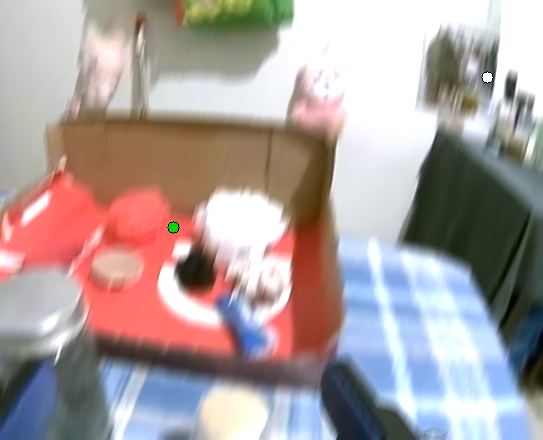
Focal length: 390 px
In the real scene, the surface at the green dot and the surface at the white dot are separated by 125.4 cm, point to point.
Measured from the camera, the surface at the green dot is 49.3 cm away.
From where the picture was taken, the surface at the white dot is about 118.0 cm away.
